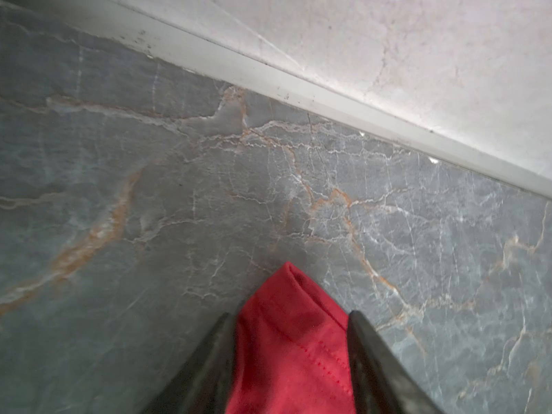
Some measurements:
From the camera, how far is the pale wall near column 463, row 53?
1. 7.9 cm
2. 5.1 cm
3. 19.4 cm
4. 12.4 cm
4.
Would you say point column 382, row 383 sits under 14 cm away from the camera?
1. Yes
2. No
1.
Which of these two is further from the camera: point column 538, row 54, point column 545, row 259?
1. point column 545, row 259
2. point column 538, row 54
1.
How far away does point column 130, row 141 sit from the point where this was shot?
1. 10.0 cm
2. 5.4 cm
1.
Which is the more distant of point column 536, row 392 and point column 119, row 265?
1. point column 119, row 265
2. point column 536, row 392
2.
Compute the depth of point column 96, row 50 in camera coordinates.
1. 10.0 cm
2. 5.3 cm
1.
